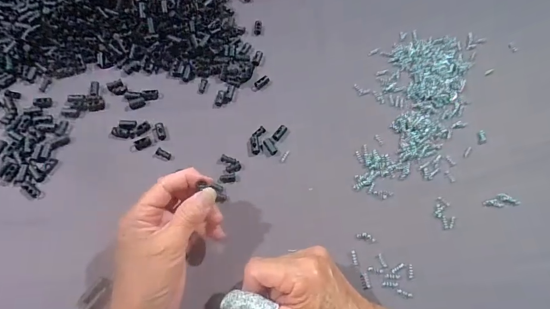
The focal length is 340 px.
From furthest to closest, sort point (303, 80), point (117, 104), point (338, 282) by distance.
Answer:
point (303, 80) > point (117, 104) > point (338, 282)

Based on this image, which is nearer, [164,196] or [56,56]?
[164,196]

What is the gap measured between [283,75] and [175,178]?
0.210 m

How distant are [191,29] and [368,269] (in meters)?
0.337

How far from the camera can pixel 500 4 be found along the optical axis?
49.9cm

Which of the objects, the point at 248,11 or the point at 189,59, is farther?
the point at 248,11

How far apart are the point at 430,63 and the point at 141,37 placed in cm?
36.5

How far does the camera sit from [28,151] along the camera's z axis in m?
0.349

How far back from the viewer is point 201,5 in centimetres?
44.1

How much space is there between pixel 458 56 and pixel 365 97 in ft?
0.480

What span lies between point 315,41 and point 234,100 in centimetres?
13.6

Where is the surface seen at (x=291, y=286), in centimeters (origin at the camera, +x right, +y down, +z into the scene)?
(1.2, 9.8, 25.7)

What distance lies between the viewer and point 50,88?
0.392m

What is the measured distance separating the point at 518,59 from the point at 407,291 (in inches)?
13.93

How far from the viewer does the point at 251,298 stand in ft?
0.864

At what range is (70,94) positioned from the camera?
1.268 ft

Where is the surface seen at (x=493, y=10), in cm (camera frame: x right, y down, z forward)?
(30.6, -20.3, 50.0)

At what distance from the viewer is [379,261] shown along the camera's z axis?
0.343m

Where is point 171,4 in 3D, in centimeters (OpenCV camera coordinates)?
(-12.7, -18.4, 41.2)

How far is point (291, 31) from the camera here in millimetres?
456

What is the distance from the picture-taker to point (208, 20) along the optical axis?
0.433 meters

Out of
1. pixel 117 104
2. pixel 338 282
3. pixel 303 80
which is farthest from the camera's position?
pixel 303 80

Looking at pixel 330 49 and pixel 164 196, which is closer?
pixel 164 196
